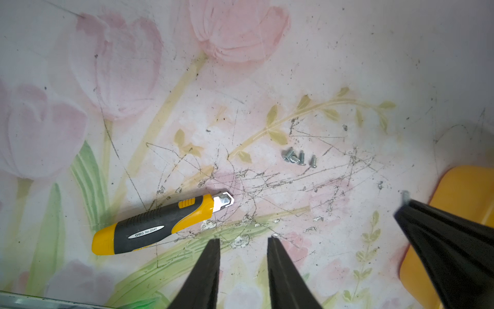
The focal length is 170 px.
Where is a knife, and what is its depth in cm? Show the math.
Pixel: (160, 225)
Edge pixels: (157, 208), (167, 236)
Apparent size = √((167 − 157)² + (236 − 208)²) = 30 px
Real size ≈ 3.3 cm
Distance = focal length × real size / apparent size = 170 × 3.3 / 30 = 18.7 cm
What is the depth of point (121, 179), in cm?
19.9
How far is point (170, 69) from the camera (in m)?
0.189
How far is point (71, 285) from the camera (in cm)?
21.0
